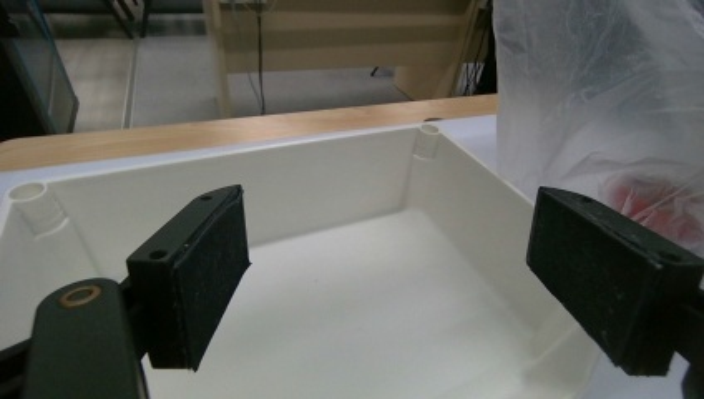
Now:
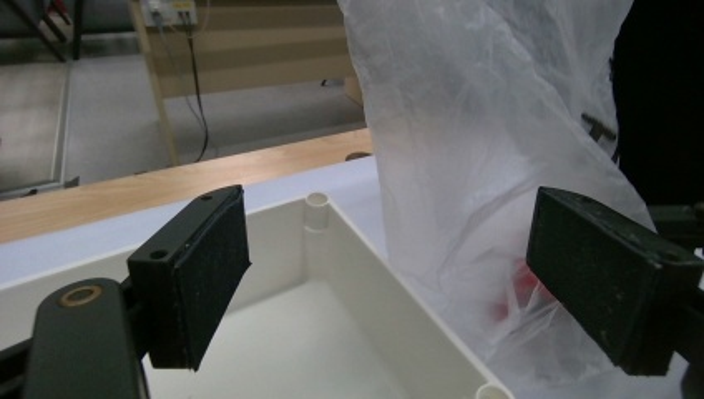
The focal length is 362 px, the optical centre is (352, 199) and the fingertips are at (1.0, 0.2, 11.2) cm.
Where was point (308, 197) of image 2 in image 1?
[421, 126]
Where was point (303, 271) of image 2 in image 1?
[402, 200]
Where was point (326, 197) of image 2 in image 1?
[436, 128]
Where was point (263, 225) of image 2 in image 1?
[367, 150]
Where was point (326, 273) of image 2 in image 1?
[427, 203]
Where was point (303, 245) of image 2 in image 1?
[408, 173]
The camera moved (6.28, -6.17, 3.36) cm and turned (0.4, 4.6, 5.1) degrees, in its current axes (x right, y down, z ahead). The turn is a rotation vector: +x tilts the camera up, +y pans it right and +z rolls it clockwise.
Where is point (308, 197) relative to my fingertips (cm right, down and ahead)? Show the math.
Match in image 1: (421, 126)
Lens distortion: small
Corrected for the turn = (421, 126) rotated by (-0.4, -4.6, -5.1) degrees = (385, 125)
Shift in x = 385 - 308 = 77 px
Pixels from centre = 385 - 352 = 33 px
Depth = (focal length · move right - pixels from centre · move ahead) / shift = (362 · 6.28 - 33 · 3.36) / 77 = (2273.36 - 110.88) / 77 = 2162.48 / 77 = 28.1 cm
Right of the camera = (x - centre x) · depth / focal length = (308 - 352) · 28.1 / 362 = -3.4 cm
Down from the camera = (y - centre y) · depth / focal length = (197 - 199) · 28.1 / 362 = -0.2 cm
Offset = (right, down, depth) - fingertips = (-3.4, -0.2, 28.1) - (1.0, 0.2, 11.2) = (-4.4, -0.4, 16.9) cm
Between the fingers? no
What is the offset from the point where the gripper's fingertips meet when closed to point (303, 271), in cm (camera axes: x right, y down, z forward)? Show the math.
Match in image 1: (402, 200)
Lens distortion: small
Corrected for the turn = (402, 200) rotated by (-0.4, -4.6, -5.1) degrees = (373, 199)
Shift in y = 199 - 271 = -72 px
Pixels from centre = 199 - 199 = 0 px
Depth = (focal length · move down - pixels from centre · move ahead) / shift = (362 · (-6.17) - 0 · 3.36) / (-72) = (-2233.54 - 0) / (-72) = -2233.54 / (-72) = 31.0 cm
Right of the camera = (x - centre x) · depth / focal length = (303 - 352) · 31.0 / 362 = -4.2 cm
Down from the camera = (y - centre y) · depth / focal length = (271 - 199) · 31.0 / 362 = 6.2 cm
Offset = (right, down, depth) - fingertips = (-4.2, 6.2, 31.0) - (1.0, 0.2, 11.2) = (-5.2, 6.0, 19.8) cm
Between the fingers? no
